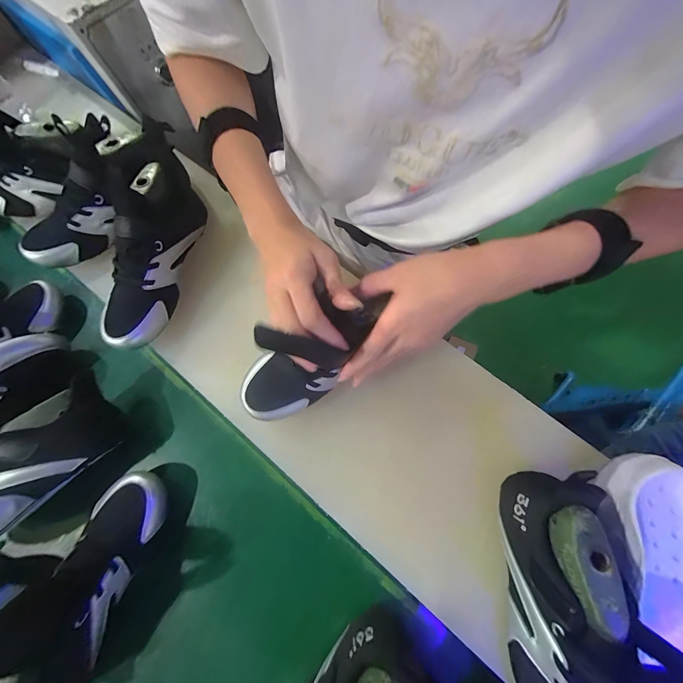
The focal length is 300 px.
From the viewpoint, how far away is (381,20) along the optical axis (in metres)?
0.172

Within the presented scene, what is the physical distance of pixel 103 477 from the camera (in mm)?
366

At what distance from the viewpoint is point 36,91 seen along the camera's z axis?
19.54 inches

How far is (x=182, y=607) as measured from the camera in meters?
0.335

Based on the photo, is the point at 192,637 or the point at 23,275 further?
the point at 23,275

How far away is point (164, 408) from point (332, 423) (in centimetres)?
22.8

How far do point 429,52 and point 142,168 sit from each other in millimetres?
326

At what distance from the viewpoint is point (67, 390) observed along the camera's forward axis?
1.139ft

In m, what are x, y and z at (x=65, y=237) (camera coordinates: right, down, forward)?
(-0.347, -0.130, 0.377)

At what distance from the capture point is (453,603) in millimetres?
286

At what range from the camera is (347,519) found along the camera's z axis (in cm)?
34.1

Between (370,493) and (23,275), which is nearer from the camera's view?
(370,493)

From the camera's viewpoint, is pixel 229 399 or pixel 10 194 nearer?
pixel 229 399

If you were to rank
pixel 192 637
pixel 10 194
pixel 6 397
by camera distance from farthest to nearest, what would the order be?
pixel 10 194 → pixel 6 397 → pixel 192 637

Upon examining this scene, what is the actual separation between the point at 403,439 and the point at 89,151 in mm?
506

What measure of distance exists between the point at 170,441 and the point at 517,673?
0.427 m

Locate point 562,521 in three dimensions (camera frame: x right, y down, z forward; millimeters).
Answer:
(178, 145, 242)

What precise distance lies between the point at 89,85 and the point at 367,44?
0.598 metres

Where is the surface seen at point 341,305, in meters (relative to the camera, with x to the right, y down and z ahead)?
(0.000, -0.030, 0.248)

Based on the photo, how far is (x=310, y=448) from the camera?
1.217 feet

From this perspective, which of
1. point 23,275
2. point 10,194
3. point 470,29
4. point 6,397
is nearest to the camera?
point 470,29

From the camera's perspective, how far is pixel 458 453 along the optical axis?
14.10 inches
